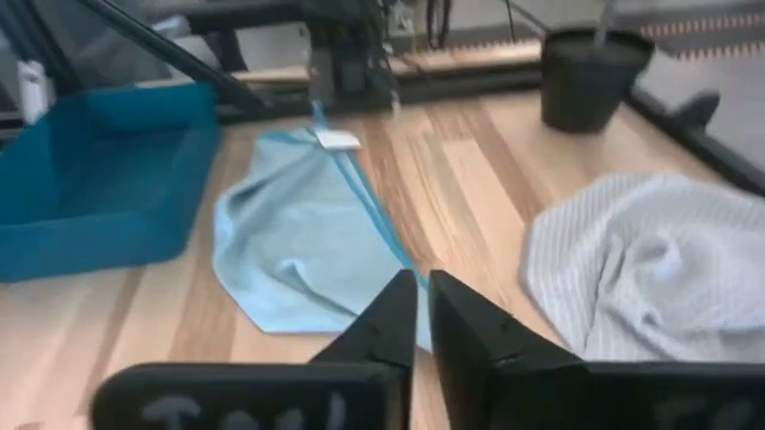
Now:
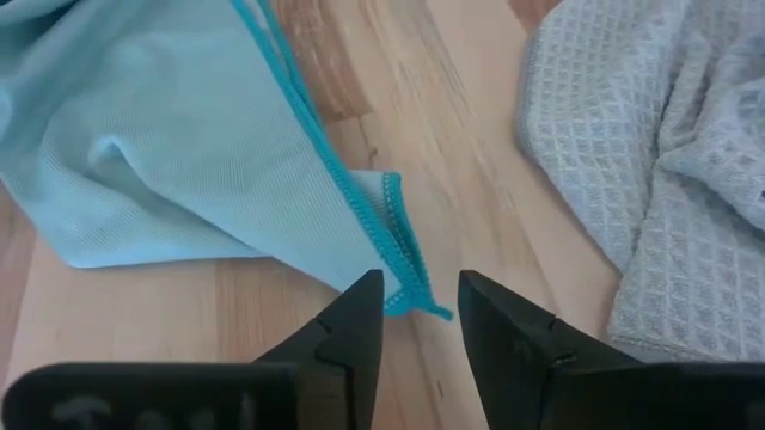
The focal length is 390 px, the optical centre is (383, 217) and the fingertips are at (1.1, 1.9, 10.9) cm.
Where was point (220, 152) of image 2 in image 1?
[352, 273]
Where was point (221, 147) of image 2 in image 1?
[352, 270]
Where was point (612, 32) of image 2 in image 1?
[572, 231]
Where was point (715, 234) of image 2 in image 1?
[623, 340]
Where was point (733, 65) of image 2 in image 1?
[632, 253]
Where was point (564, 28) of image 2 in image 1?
[546, 226]
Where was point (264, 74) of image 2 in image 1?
[376, 234]
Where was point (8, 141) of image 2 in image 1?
[227, 255]
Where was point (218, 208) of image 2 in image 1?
[356, 303]
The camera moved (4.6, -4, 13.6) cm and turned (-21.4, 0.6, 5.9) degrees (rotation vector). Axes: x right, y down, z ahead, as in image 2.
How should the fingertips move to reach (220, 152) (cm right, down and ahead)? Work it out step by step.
Same point in image 1: (352, 273)
Lens distortion: small
Corrected for the turn = (352, 273) rotated by (21.4, -0.6, -5.9) degrees = (346, 129)
Parallax in x = 346 − 220 = 126 px
Pixels from centre = 346 − 383 = -37 px
Depth = (focal length × move right − pixels from centre × move ahead) ÷ parallax = (390 × 4.6 − (-37) × 13.6) ÷ 126 = (1794 − (-503.2)) ÷ 126 = 2297.2 ÷ 126 = 18.2 cm
Right of the camera = (x − centre x) × depth ÷ focal length = (220 − 383) × 18.2 ÷ 390 = -7.6 cm
Down from the camera = (y − centre y) × depth ÷ focal length = (152 − 217) × 18.2 ÷ 390 = -3.0 cm
Offset = (right, down, depth) − fingertips = (-7.6, -3.0, 18.2) − (1.1, 1.9, 10.9) = (-8.7, -4.9, 7.3) cm
If I closed now, would that point be between the fingertips? no
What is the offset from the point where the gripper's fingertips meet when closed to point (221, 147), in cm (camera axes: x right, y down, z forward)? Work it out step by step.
Same point in image 1: (352, 270)
Lens distortion: small
Corrected for the turn = (352, 270) rotated by (21.4, -0.6, -5.9) degrees = (345, 126)
Parallax in x = 345 − 221 = 124 px
Pixels from centre = 345 − 383 = -38 px
Depth = (focal length × move right − pixels from centre × move ahead) ÷ parallax = (390 × 4.6 − (-38) × 13.6) ÷ 124 = (1794 − (-516.8)) ÷ 124 = 2310.8 ÷ 124 = 18.6 cm
Right of the camera = (x − centre x) × depth ÷ focal length = (221 − 383) × 18.6 ÷ 390 = -7.7 cm
Down from the camera = (y − centre y) × depth ÷ focal length = (147 − 217) × 18.6 ÷ 390 = -3.3 cm
Offset = (right, down, depth) − fingertips = (-7.7, -3.3, 18.6) − (1.1, 1.9, 10.9) = (-8.8, -5.2, 7.7) cm
If I closed now, would that point be between the fingertips? no
